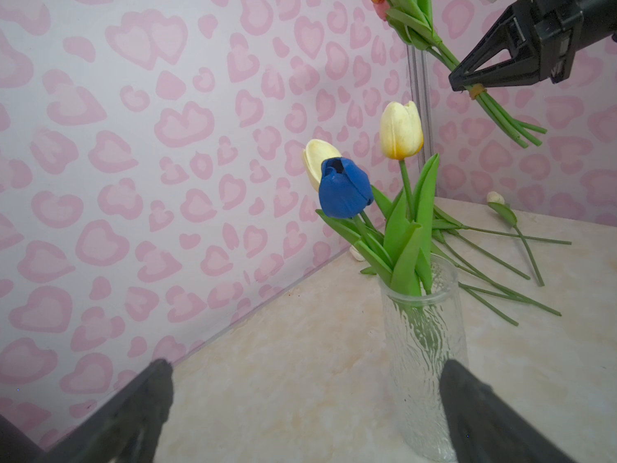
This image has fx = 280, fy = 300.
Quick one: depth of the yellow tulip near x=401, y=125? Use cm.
It's about 22.1 cm away.
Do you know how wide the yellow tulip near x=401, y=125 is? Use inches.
1.3 in, roughly.
